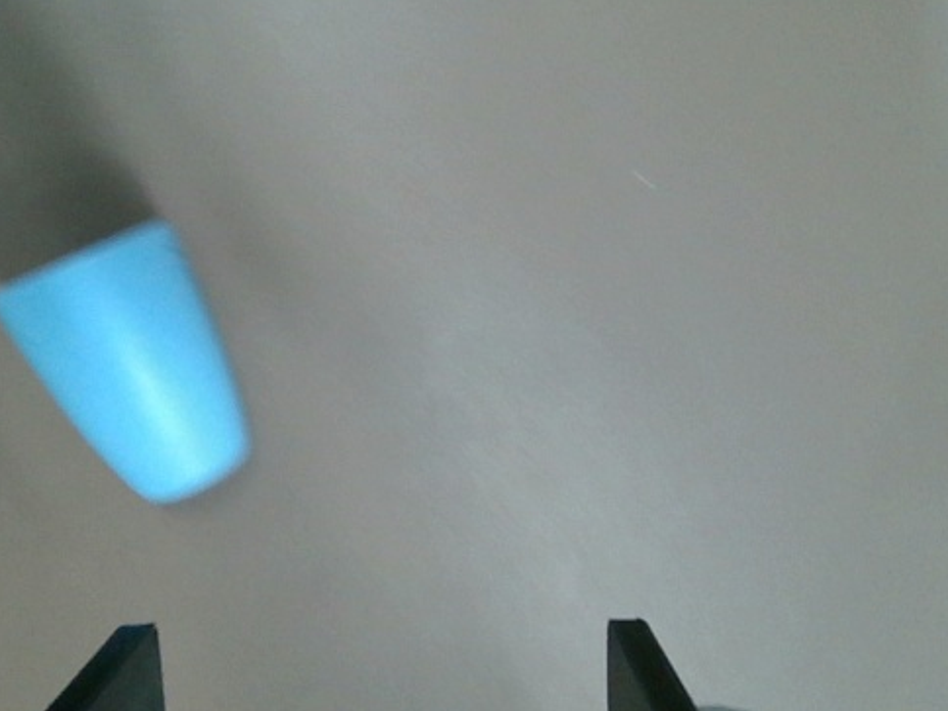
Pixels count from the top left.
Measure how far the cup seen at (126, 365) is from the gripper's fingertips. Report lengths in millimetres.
187 mm

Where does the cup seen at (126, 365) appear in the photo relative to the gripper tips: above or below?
above

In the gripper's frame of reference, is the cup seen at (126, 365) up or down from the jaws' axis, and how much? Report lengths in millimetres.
up: 40 mm

